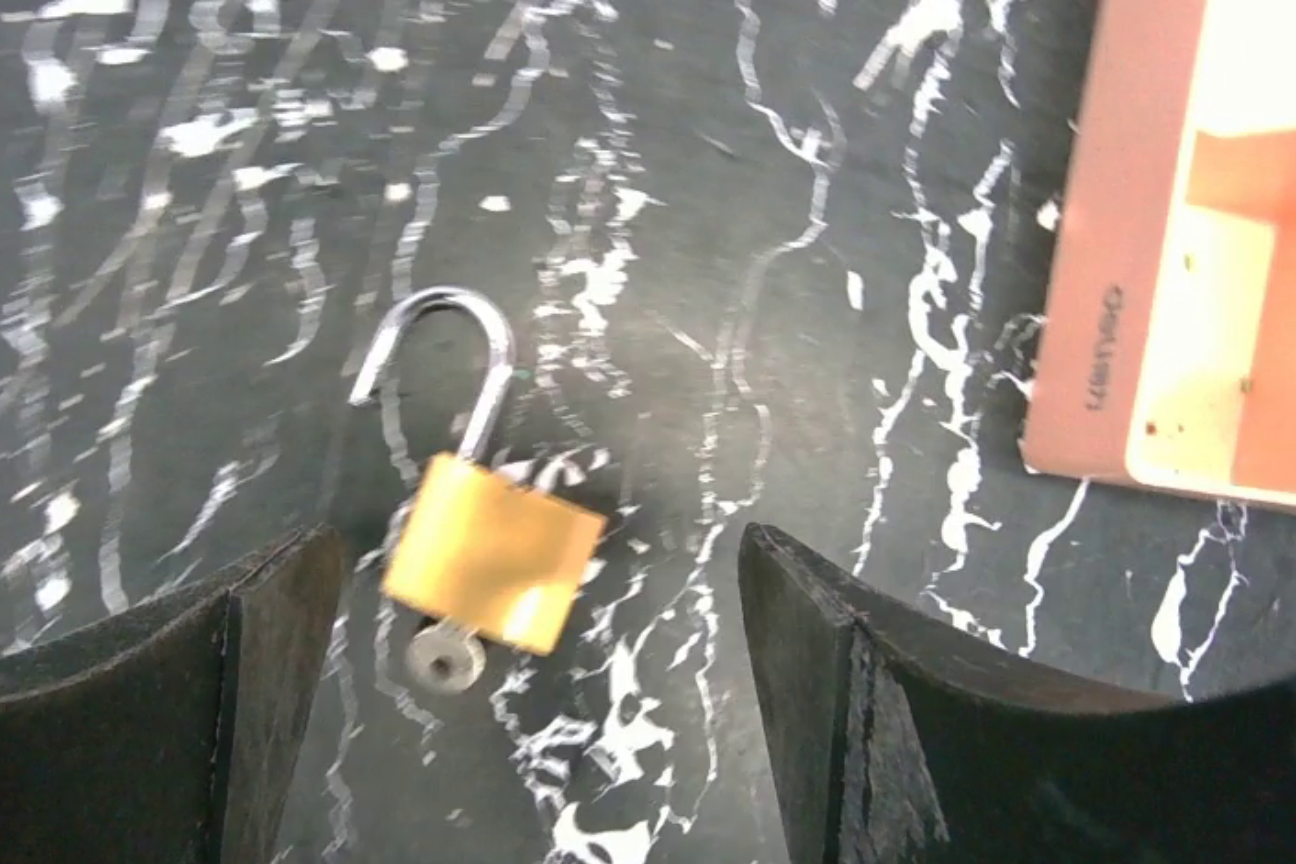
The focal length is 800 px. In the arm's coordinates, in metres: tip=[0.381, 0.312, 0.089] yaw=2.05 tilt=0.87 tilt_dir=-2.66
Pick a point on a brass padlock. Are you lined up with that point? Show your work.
Brass padlock: at (498, 542)
Where the gripper would land, going straight down: (546, 516)
Gap right in the image ≈ -0.013 m
Gap up in the image ≈ -0.007 m
Image right, in the arm's axes = (cos(yaw), sin(yaw)) = (cos(2.05), sin(2.05)) = (-0.461, 0.887)
Image up, in the arm's axes = (-sin(yaw), cos(yaw)) = (-0.887, -0.461)
Move = gap right · image right + gap up · image up = -0.013 · (-0.461, 0.887) + (-0.007) · (-0.887, -0.461) = (0.012, -0.008) m
Goal = tip + move = (0.381, 0.312) + (0.012, -0.008) = (0.393, 0.304) m
Distance to move = √(0.012² + (-0.008)²) = 0.014 m
Lined up (within 0.02 m)? 0.014 < 0.02, so yes
